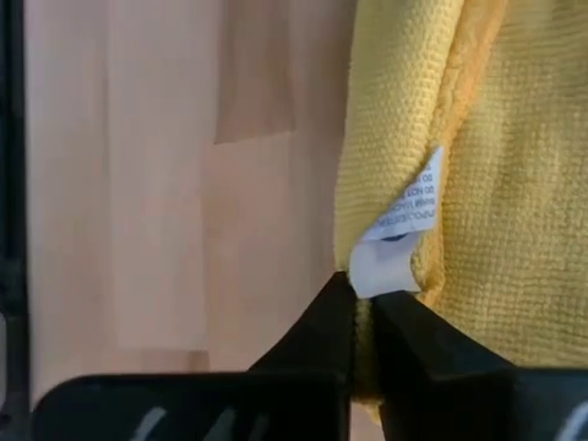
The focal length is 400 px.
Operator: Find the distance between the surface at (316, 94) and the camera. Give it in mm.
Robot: Somewhere near 115mm.
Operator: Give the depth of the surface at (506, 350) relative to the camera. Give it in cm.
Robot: Roughly 9.1cm from the viewpoint.
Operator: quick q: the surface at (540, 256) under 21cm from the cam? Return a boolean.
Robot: True
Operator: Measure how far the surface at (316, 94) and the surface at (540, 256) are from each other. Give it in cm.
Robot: Close to 7.3cm.
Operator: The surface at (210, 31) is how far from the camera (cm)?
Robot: It's about 13.2cm away.
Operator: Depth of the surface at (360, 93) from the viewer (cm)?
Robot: 10.1cm or so.
